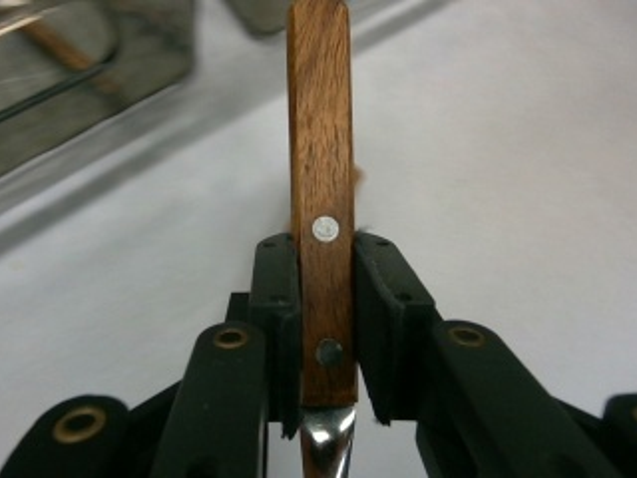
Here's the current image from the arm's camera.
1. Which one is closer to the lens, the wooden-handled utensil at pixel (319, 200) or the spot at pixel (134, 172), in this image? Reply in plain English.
The wooden-handled utensil at pixel (319, 200), it seems.
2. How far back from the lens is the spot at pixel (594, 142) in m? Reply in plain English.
Somewhere near 0.217 metres.
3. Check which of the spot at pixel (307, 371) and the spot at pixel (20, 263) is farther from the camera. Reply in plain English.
I think the spot at pixel (20, 263).
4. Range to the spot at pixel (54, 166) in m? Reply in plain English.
It's 0.150 metres away.
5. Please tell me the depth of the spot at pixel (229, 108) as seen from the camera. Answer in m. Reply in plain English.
It's roughly 0.173 metres from the lens.
